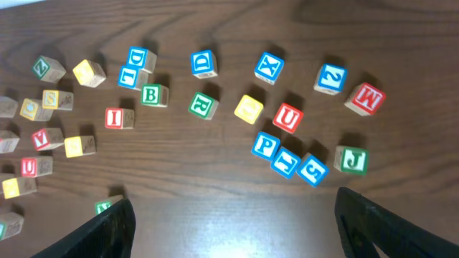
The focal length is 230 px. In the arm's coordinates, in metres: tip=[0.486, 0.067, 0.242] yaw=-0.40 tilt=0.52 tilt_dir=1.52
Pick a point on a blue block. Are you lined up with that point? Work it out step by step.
Blue block: at (267, 143)
Going straight down, the gripper lands at: (260, 162)
Error right in the picture ≈ 0.010 m
Error up in the picture ≈ 0.027 m
Picture right, in the arm's axes = (cos(yaw), sin(yaw)) = (cos(-0.40), sin(-0.40)) = (0.921, -0.389)
Picture up, in the arm's axes = (-sin(yaw), cos(yaw)) = (0.389, 0.921)
Move = error right × picture right + error up × picture up = 0.010 × (0.921, -0.389) + 0.027 × (0.389, 0.921) = (0.020, 0.021) m
Target = tip + move = (0.486, 0.067) + (0.020, 0.021) = (0.506, 0.088) m
Length of the move = √(0.020² + 0.021²) = 0.029 m
Lined up (within 0.02 m)? 0.029 ≥ 0.02, so no
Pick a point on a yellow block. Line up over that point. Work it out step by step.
Yellow block: at (72, 142)
Going straight down, the gripper lands at: (260, 162)
Error right in the picture ≈ -0.292 m
Error up in the picture ≈ 0.025 m
Picture right, in the arm's axes = (cos(yaw), sin(yaw)) = (cos(-0.40), sin(-0.40)) = (0.921, -0.389)
Picture up, in the arm's axes = (-sin(yaw), cos(yaw)) = (0.389, 0.921)
Move = error right × picture right + error up × picture up = -0.292 × (0.921, -0.389) + 0.025 × (0.389, 0.921) = (-0.259, 0.137) m
Target = tip + move = (0.486, 0.067) + (-0.259, 0.137) = (0.227, 0.204) m
Length of the move = √((-0.259)² + 0.137²) = 0.293 m
Already lined up (within 0.02 m)? 0.293 ≥ 0.02, so no
